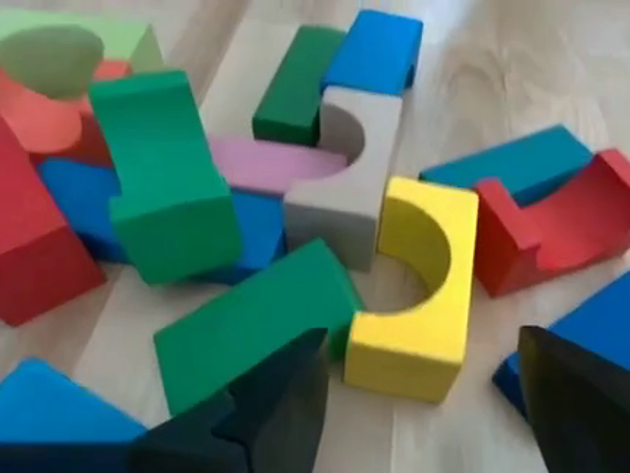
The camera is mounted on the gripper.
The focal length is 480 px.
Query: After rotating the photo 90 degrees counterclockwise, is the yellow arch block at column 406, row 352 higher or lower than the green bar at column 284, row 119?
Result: higher
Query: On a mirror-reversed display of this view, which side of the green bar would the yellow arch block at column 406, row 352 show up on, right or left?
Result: left
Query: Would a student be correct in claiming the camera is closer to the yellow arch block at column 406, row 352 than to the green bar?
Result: yes
